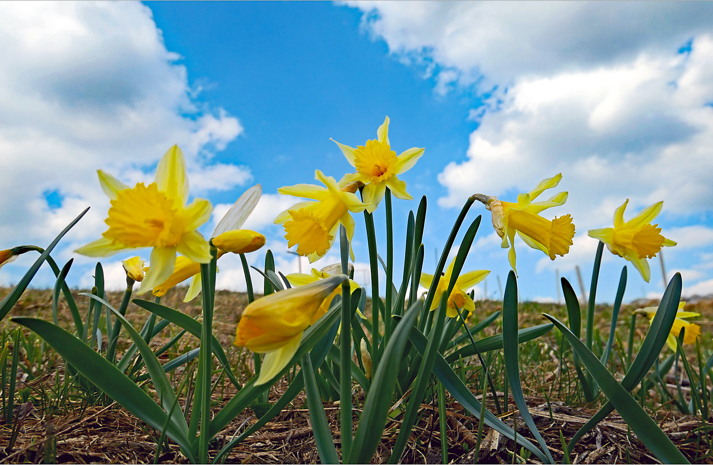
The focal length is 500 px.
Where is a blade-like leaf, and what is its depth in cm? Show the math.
Position in the image: (380, 393)
Endpoints: (356, 463), (419, 300)
Span in the image = sqrt((419 - 356)**2 + (463 - 300)**2) = 175 px
Actual span ~ 7.9 cm
Depth = focal length * actual span / span in the image = 500 * 7.9 / 175 = 22.6 cm
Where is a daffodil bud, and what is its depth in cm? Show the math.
Position in the image: (281, 322)
Endpoints: (253, 351), (340, 274)
Span in the image = sqrt((340 - 253)**2 + (351 - 274)**2) = 116 px
Actual span ~ 5.4 cm
Depth = focal length * actual span / span in the image = 500 * 5.4 / 116 = 23.3 cm
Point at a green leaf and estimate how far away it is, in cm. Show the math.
Position in the image: (514, 357)
Endpoints: (510, 271), (548, 462)
Span in the image = sqrt((548 - 510)**2 + (462 - 271)**2) = 195 px
Actual span ~ 12.5 cm
Depth = focal length * actual span / span in the image = 500 * 12.5 / 195 = 32.1 cm
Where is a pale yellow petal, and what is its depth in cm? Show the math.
Position in the image: (173, 176)
Endpoints: (170, 148), (177, 207)
Span in the image = sqrt((177 - 170)**2 + (207 - 148)**2) = 59 px
Actual span ~ 3.1 cm
Depth = focal length * actual span / span in the image = 500 * 3.1 / 59 = 26.3 cm
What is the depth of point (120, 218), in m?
0.25
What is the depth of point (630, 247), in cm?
40.7
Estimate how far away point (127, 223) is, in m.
0.25
